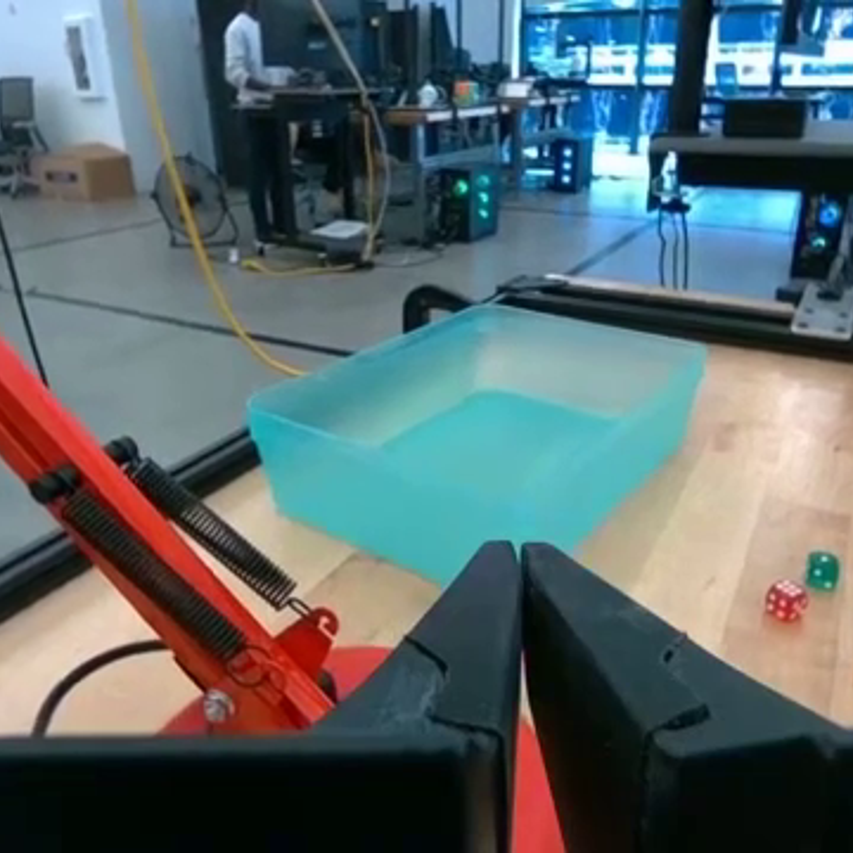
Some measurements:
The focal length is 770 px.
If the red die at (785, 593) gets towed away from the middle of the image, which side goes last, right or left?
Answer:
left
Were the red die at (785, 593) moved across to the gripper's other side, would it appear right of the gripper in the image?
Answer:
no
